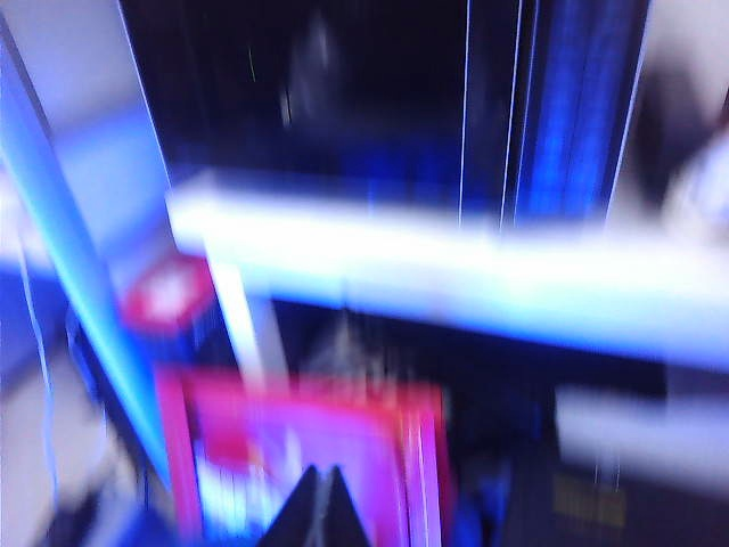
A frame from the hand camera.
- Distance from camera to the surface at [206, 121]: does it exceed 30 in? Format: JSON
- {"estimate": false}
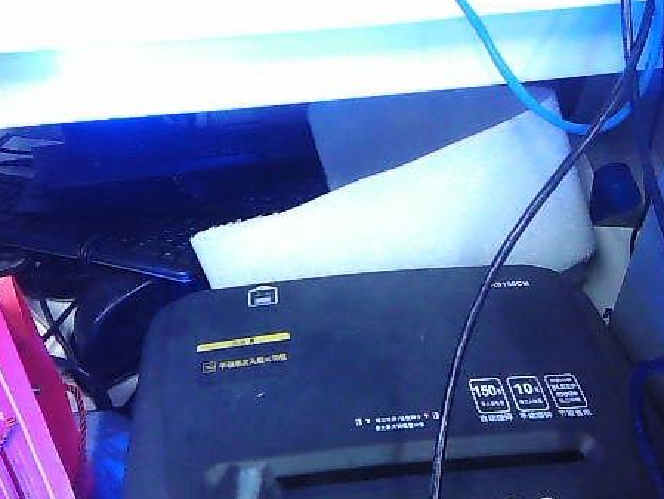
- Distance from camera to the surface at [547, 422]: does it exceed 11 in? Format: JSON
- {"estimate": true}
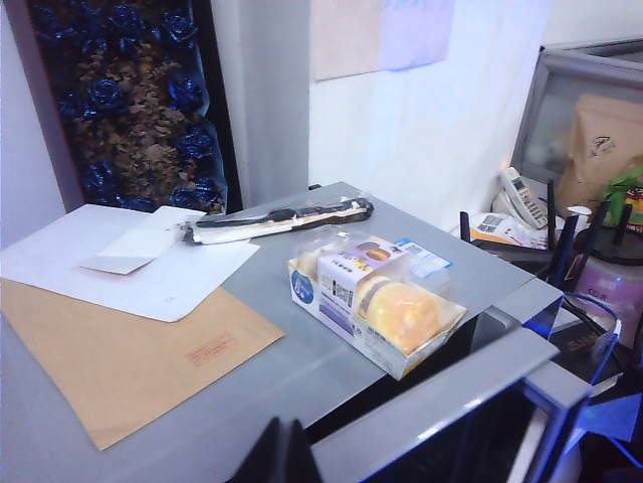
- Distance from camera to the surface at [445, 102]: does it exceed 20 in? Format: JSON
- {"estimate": true}
